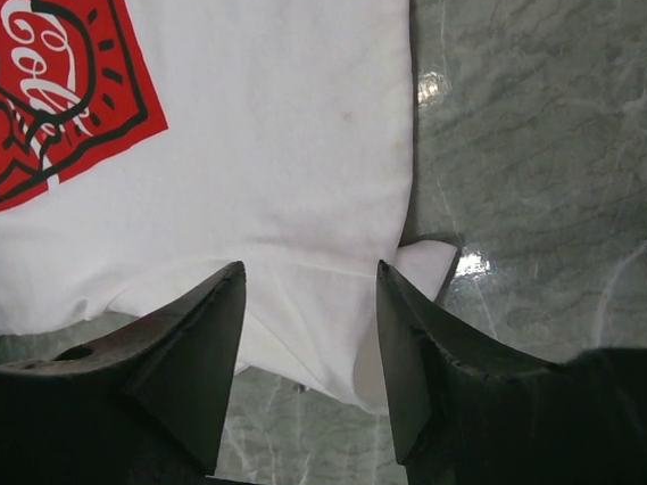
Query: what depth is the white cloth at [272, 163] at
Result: 23.9 centimetres
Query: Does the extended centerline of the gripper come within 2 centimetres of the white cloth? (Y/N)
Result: N
